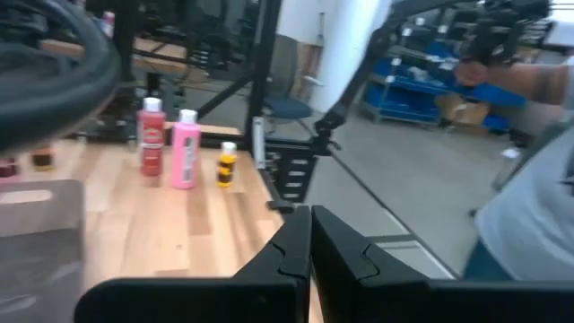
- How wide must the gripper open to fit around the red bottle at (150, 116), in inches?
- around 1.8 inches
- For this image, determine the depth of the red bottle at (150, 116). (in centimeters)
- around 58.3 centimeters
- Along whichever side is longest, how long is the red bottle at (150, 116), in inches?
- around 6.7 inches
